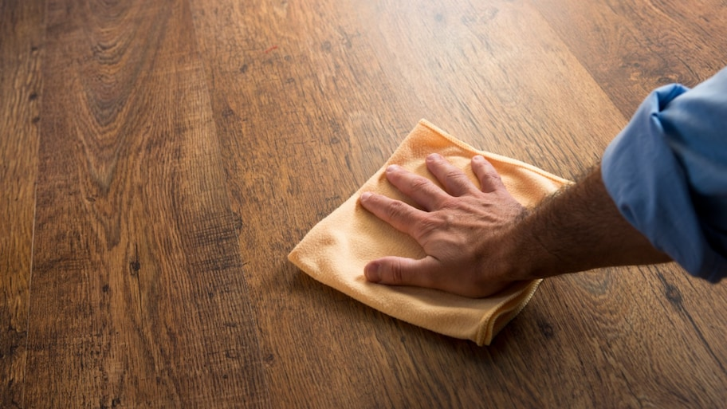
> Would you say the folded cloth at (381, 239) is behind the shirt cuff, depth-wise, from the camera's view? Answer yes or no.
Yes.
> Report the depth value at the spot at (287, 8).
Around 1.457 m.
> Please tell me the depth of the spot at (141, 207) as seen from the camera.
Around 1.187 m.
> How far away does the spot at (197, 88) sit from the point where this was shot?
Around 1.332 m.
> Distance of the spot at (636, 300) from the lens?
Around 1.055 m.
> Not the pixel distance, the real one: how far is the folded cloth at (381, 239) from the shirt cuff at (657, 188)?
Around 0.378 m.
